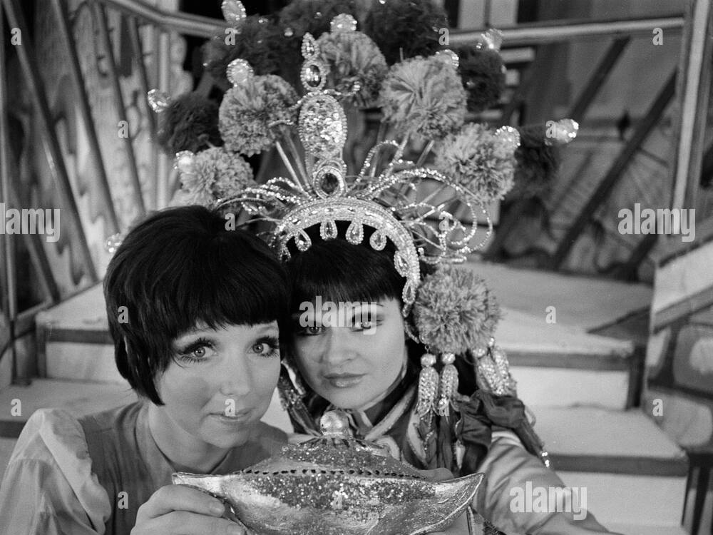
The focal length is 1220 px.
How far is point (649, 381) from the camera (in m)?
1.739
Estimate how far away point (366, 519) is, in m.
1.044
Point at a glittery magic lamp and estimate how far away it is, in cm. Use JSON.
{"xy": [334, 506], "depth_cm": 103.2}
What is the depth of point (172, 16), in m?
1.677
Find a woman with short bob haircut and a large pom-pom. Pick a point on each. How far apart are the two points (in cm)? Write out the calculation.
Woman with short bob haircut: pixel (130, 454), depth ≈ 121.8 cm
Large pom-pom: pixel (455, 311), depth ≈ 131.3 cm
Difference across the image ≈ 36.3 cm
Depth difference = 131.3 − 121.8 = 9.5 cm
Total distance = √(difference across the image² + depth difference²) = √(36.3² + 9.5²) = 37.5 cm
